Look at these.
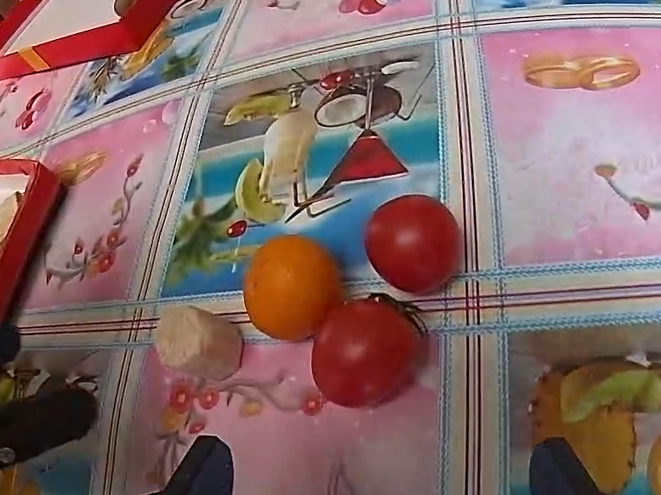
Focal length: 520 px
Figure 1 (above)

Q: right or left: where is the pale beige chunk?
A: Left.
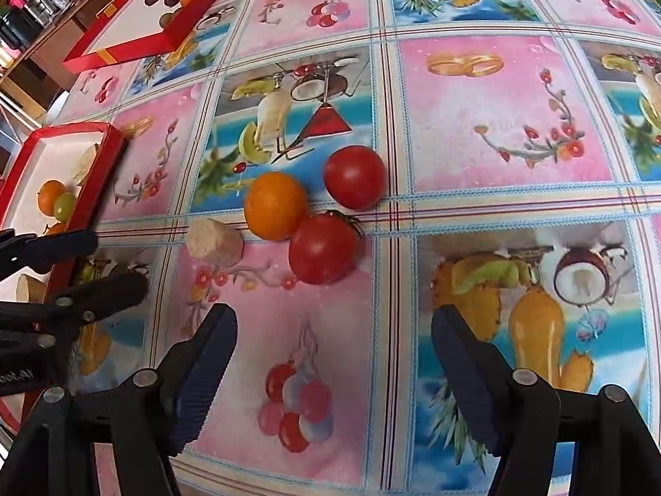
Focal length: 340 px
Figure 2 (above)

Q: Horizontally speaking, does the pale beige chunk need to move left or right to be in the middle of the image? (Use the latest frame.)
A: Right.
